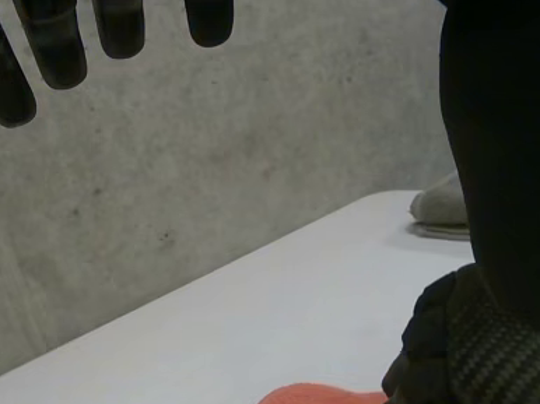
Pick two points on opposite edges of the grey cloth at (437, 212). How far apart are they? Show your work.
Actual size ≈ 6.7 cm
Endpoints: (434, 185), (441, 237)
Size in the image = sqrt((441 - 434)^2 + (237 - 185)^2) = 52 px
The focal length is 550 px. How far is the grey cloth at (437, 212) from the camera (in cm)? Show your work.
Depth = focal length * actual size / size in the image = 550 * 6.7 / 52 = 70.9 cm
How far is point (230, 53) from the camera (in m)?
0.816
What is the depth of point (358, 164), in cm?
99.2
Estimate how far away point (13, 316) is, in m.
0.663
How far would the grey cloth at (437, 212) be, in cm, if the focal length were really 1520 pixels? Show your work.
Depth = focal length * actual size / size in the image = 1520 * 6.7 / 52 = 195.8 cm
